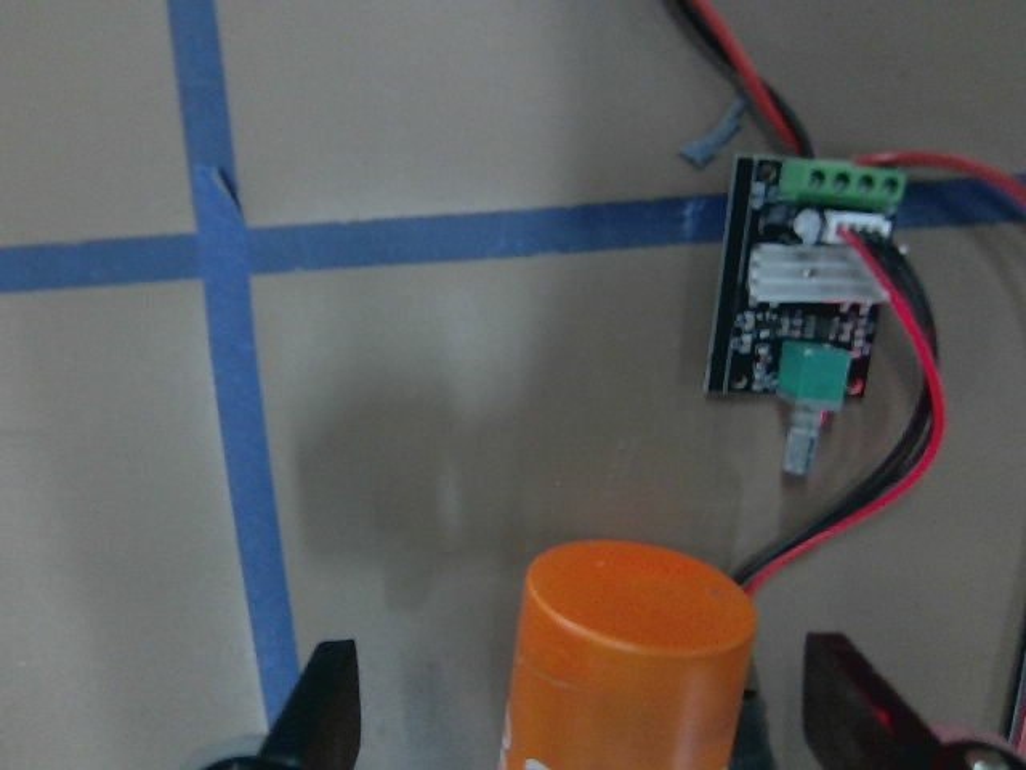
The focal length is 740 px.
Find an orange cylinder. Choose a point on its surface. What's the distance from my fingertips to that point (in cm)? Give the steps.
Where the fingertips would meet: pixel (575, 654), depth ≈ 16.0 cm
Orange cylinder: pixel (635, 637), depth ≈ 13.3 cm
Ahead = object depth - fingertip depth = 13.3 - 16.0 = -2.7 cm
Right of the fingertips ≈ 0.9 cm
Down from the fingertips ≈ -1.3 cm
Distance = √(ahead² + right² + down²) = √((-2.7)² + 0.9² + (-1.3)²) = 3.1 cm
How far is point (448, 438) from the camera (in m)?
0.168
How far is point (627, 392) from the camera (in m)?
0.165
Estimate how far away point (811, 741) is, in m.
0.143
